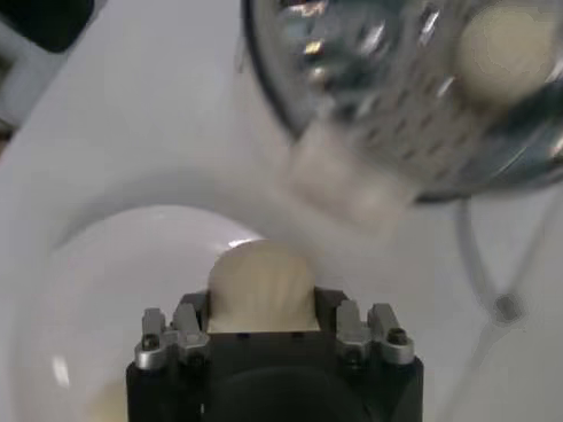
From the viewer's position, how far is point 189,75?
1.382 feet

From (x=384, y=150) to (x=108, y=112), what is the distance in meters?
0.29

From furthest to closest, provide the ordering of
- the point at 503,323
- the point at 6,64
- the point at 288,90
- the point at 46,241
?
the point at 6,64
the point at 503,323
the point at 46,241
the point at 288,90

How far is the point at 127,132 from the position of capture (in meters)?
0.41

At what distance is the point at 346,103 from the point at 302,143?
0.262ft

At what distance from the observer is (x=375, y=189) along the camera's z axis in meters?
0.25

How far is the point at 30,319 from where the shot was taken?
360 millimetres

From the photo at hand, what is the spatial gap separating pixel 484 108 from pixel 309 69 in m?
0.15

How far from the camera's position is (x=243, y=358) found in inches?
5.92

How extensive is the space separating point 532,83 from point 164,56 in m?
0.35

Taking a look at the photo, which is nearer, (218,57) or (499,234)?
(218,57)

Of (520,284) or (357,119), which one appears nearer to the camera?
(357,119)

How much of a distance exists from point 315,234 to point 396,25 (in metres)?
0.23

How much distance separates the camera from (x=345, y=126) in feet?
0.99

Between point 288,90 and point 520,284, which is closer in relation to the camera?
point 288,90

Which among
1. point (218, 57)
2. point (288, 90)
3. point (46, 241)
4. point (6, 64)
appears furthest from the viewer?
point (6, 64)

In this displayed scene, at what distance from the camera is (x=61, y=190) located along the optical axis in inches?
15.24

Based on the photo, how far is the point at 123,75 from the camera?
0.41 m

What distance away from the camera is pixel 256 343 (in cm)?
16.0

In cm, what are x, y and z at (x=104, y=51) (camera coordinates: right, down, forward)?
(-19.4, -17.5, 40.1)

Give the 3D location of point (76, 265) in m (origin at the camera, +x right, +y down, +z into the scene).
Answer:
(-0.211, 0.056, 0.371)

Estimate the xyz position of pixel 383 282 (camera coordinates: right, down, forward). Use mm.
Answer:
(122, 86, 463)

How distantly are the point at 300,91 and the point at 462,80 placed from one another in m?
0.14
